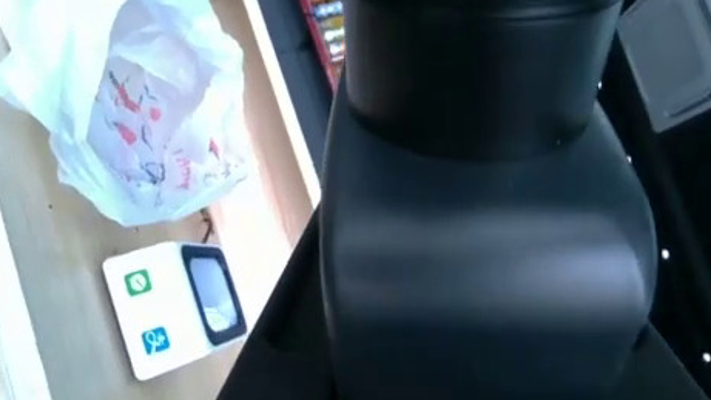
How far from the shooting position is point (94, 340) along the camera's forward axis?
1.150ft

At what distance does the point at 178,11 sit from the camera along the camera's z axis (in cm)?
56.2

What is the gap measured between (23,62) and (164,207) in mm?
150

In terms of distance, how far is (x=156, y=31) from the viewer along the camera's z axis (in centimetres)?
57.9

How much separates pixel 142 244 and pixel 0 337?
0.670 feet

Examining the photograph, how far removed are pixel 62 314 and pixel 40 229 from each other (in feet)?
0.186

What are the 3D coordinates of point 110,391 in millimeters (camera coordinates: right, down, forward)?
(-162, 127, 346)

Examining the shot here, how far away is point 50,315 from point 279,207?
0.508 meters

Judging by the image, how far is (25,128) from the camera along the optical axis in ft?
1.202

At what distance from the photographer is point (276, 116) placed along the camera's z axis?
844 millimetres

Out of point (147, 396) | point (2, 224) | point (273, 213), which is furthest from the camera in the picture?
point (273, 213)

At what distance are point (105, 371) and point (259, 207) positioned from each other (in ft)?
1.589

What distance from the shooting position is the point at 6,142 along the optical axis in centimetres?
34.3

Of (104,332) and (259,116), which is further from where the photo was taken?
(259,116)

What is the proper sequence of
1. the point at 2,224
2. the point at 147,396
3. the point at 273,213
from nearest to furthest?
the point at 2,224 < the point at 147,396 < the point at 273,213

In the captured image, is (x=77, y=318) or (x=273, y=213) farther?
(x=273, y=213)

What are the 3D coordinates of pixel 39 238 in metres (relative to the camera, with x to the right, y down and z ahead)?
(-0.199, 0.025, 0.338)

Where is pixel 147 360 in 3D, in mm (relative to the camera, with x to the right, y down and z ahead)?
(-149, 116, 375)

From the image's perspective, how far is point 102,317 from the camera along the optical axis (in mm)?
369

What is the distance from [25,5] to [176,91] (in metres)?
0.311

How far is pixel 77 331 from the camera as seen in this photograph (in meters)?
0.337

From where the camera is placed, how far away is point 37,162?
0.366 meters
